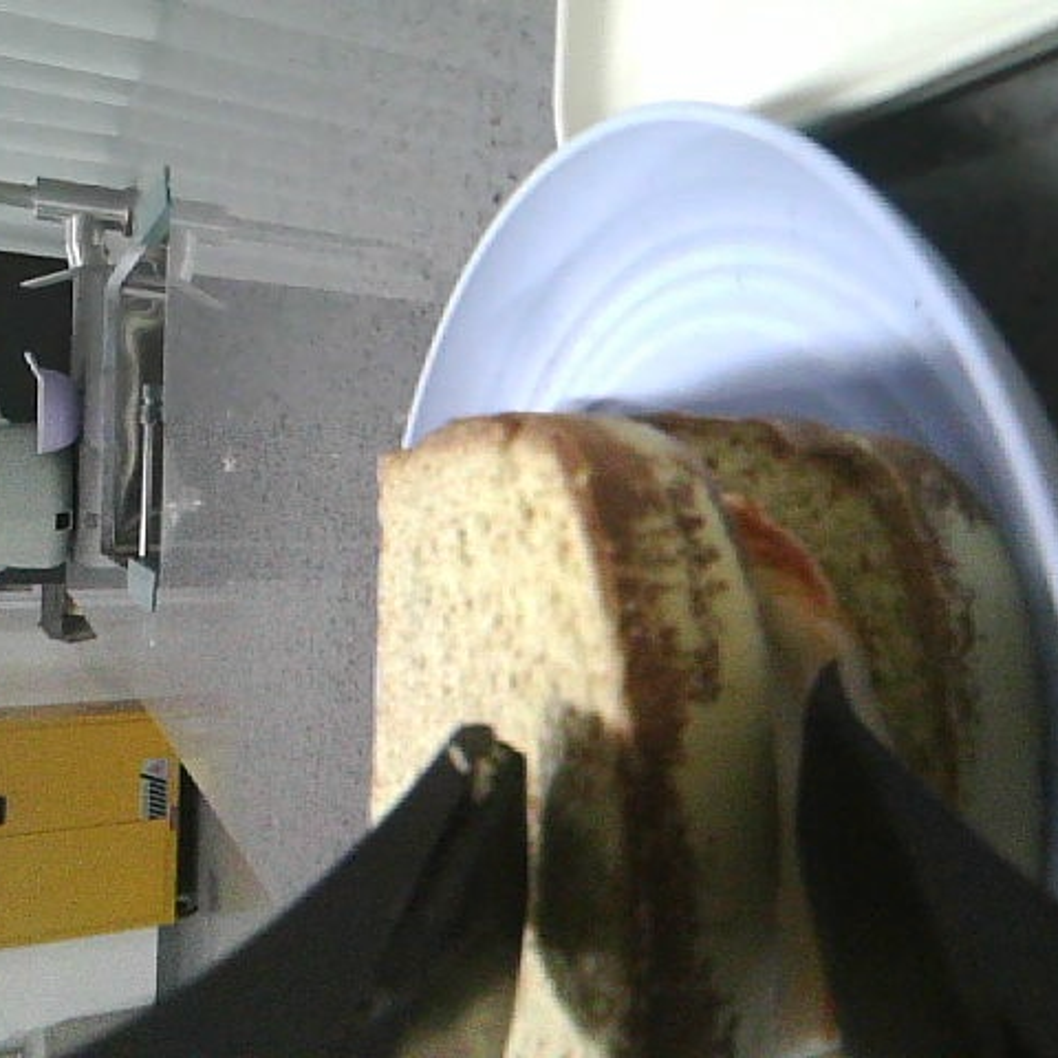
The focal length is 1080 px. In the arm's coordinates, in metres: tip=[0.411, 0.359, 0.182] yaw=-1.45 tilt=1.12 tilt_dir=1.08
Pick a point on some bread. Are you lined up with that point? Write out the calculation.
Bread: at (565, 600)
Where the gripper would land if lowered straight down: (662, 801)
Offset right in the picture ≈ 0.007 m (as if seen from straight overhead; perspective puts the point's pixel left of the landing spot)
Offset up in the picture ≈ 0.021 m
Picture right, in the arm's axes = (cos(yaw), sin(yaw)) = (cos(-1.45), sin(-1.45)) = (0.121, -0.993)
Picture up, in the arm's axes = (-sin(yaw), cos(yaw)) = (0.993, 0.121)
Move = offset right · picture right + offset up · picture up = 0.007 · (0.121, -0.993) + 0.021 · (0.993, 0.121) = (0.022, -0.004) m
New position = tip + move = (0.411, 0.359) + (0.022, -0.004) = (0.433, 0.355) m
Length of the move = √(0.022² + (-0.004)²) = 0.022 m
Lined up (within 0.02 m)? 0.022 ≥ 0.02, so no
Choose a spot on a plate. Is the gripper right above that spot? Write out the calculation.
Plate: at (693, 258)
Where the gripper would land if lowered straight down: (662, 801)
Offset right in the picture ≈ -0.046 m (as if seen from straight overhead; perspective puts the point's pixel right of the landing spot)
Offset up in the picture ≈ 0.087 m
Picture right, in the arm's axes = (cos(yaw), sin(yaw)) = (cos(-1.45), sin(-1.45)) = (0.121, -0.993)
Picture up, in the arm's axes = (-sin(yaw), cos(yaw)) = (0.993, 0.121)
Move = offset right · picture right + offset up · picture up = -0.046 · (0.121, -0.993) + 0.087 · (0.993, 0.121) = (0.081, 0.056) m
New position = tip + move = (0.411, 0.359) + (0.081, 0.056) = (0.492, 0.415) m
Length of the move = √(0.081² + 0.056²) = 0.098 m
Lined up (within 0.02 m)? 0.098 ≥ 0.02, so no
